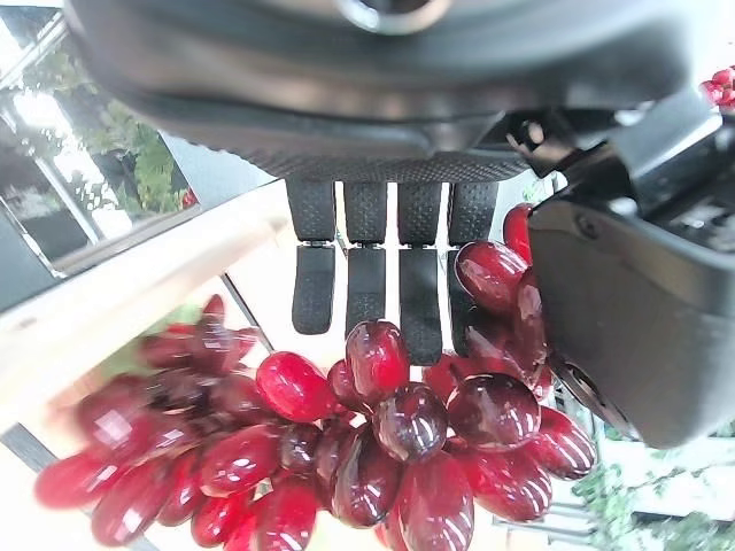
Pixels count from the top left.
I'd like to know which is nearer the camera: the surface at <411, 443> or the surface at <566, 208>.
surface at <566, 208>
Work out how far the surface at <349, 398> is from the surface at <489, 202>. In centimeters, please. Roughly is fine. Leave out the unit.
8
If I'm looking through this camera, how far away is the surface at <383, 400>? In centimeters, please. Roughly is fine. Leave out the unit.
9
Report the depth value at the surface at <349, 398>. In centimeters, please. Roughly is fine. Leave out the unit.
10
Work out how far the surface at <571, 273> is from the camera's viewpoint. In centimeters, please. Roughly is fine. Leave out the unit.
6
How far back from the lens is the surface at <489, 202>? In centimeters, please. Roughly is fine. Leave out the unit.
12
